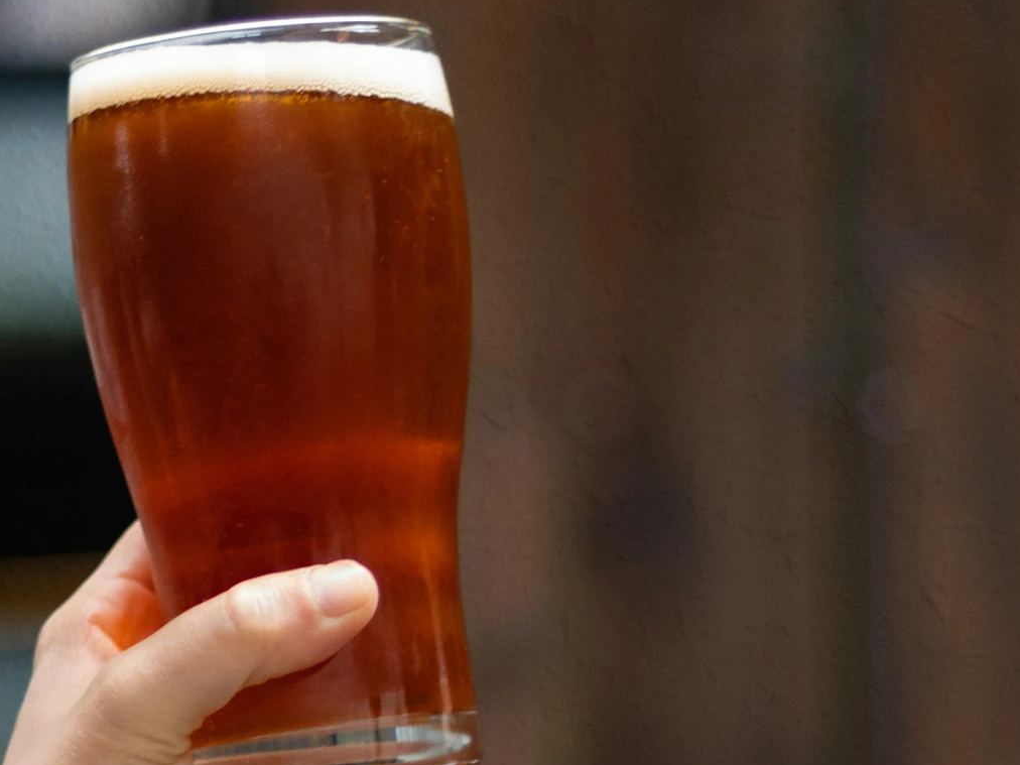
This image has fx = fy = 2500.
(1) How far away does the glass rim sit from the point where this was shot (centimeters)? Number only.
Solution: 49.8
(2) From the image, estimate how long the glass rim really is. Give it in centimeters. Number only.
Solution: 7.2
